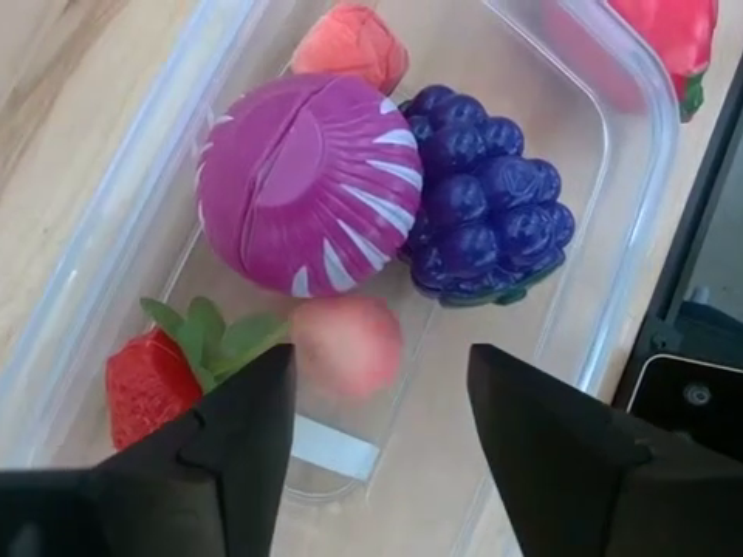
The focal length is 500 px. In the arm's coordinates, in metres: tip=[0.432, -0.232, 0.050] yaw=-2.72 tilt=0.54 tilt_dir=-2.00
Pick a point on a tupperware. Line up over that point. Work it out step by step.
Tupperware: at (624, 201)
Going straight down, the gripper lands at: (309, 344)
Error right in the picture ≈ 0.135 m
Error up in the picture ≈ 0.051 m
Picture right, in the arm's axes = (cos(yaw), sin(yaw)) = (cos(-2.72), sin(-2.72)) = (-0.912, -0.409)
Picture up, in the arm's axes = (-sin(yaw), cos(yaw)) = (0.409, -0.912)
Move = error right × picture right + error up × picture up = 0.135 × (-0.912, -0.409) + 0.051 × (0.409, -0.912) = (-0.102, -0.102) m
New position = tip + move = (0.432, -0.232) + (-0.102, -0.102) = (0.330, -0.334) m
Distance to move = √((-0.102)² + (-0.102)²) = 0.144 m
Lined up already (within 0.02 m)? 0.144 ≥ 0.02, so no
